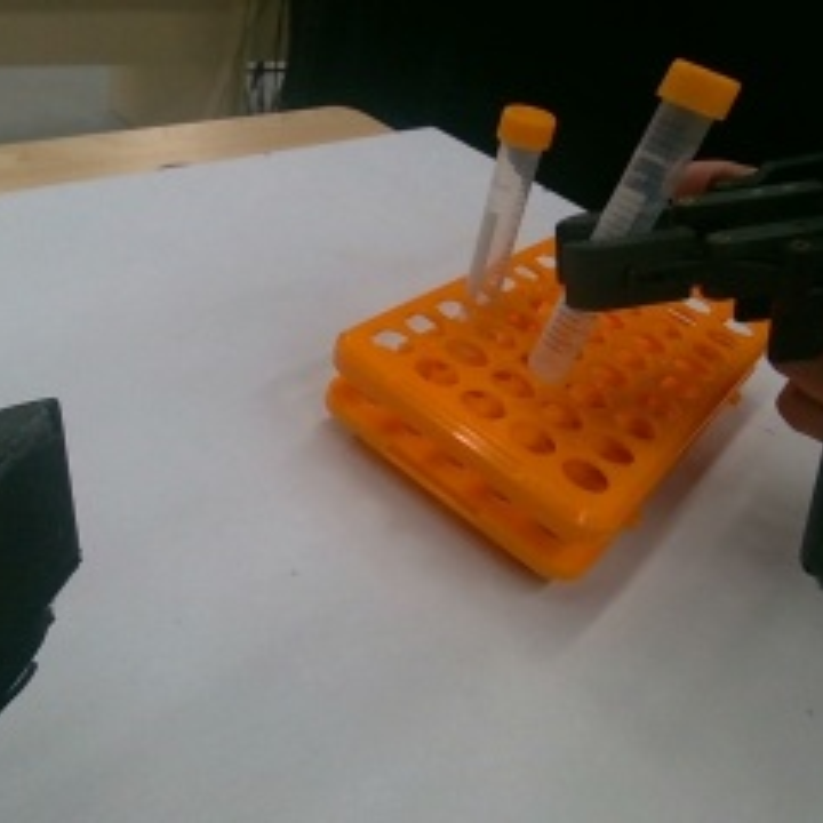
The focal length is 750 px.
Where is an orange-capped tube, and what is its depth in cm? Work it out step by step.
Location: (529, 125)
Opposite edges: (469, 298), (533, 106)
Apparent span = √((533 - 469)² + (298 - 106)²) = 202 px
Physical span ≈ 8.3 cm
Distance from the camera = focal length × physical span / apparent span = 750 × 8.3 / 202 = 30.8 cm
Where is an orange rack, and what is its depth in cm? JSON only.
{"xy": [543, 457], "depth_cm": 26.1}
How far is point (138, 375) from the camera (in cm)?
32.0
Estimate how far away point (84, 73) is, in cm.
216.3
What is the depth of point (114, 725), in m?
0.206
